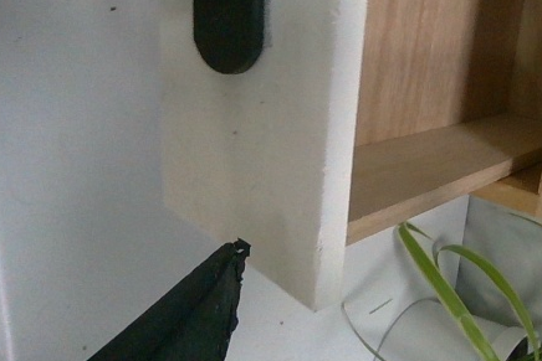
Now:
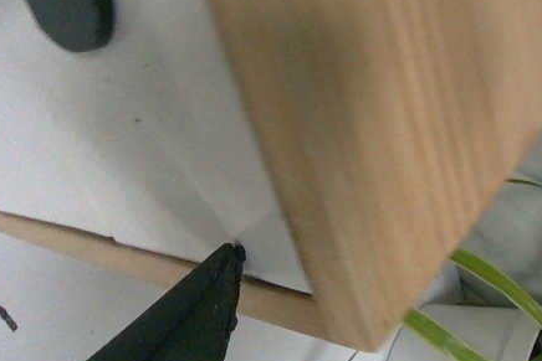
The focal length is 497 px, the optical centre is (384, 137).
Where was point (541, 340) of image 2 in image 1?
[520, 347]
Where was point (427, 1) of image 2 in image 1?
out of view
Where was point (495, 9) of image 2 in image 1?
out of view
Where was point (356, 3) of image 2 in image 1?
out of view
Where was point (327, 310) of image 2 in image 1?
out of view
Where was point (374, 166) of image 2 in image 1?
out of view
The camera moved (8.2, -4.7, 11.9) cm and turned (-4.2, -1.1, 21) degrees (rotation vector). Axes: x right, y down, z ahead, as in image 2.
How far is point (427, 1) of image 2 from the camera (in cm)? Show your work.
Match in image 1: out of view, so can't triangulate
Estimated depth ~ 10.2 cm
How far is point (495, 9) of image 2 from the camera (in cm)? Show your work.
Match in image 1: out of view, so can't triangulate
Estimated depth ~ 13.2 cm
